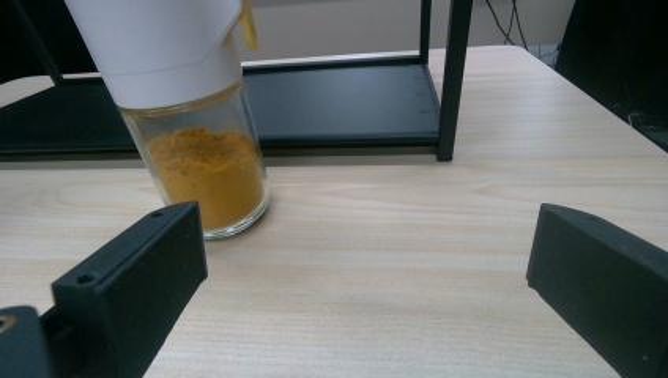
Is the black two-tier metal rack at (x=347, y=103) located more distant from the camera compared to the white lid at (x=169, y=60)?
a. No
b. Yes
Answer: b.
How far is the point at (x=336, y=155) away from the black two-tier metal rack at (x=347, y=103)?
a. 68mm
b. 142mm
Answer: a.
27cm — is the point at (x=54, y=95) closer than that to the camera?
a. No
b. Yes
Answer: a.
